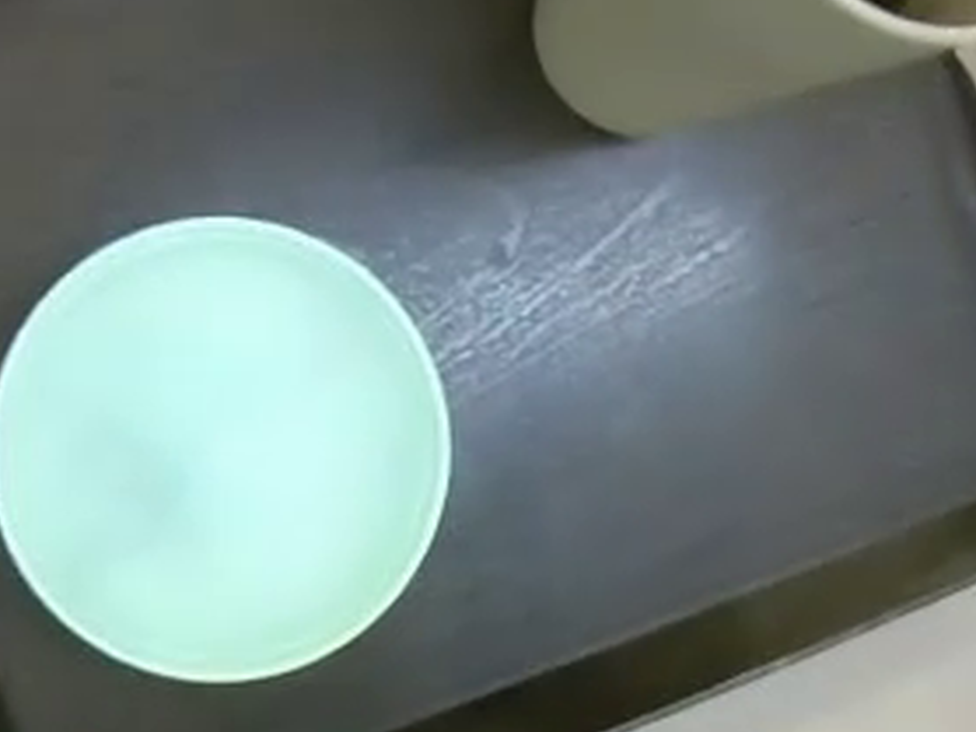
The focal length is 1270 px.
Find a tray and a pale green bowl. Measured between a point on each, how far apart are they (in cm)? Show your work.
Tray: pixel (771, 390), depth ≈ 39.6 cm
Pale green bowl: pixel (218, 411), depth ≈ 35.6 cm
Gap in the image plane ≈ 16.8 cm
Depth gap = 39.6 − 35.6 = 4.0 cm
Total distance = √(gap in the image plane² + depth gap²) = √(16.8² + 4.0²) = 17.3 cm
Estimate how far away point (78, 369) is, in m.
0.329
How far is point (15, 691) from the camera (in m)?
0.356
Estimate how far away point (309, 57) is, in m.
0.353
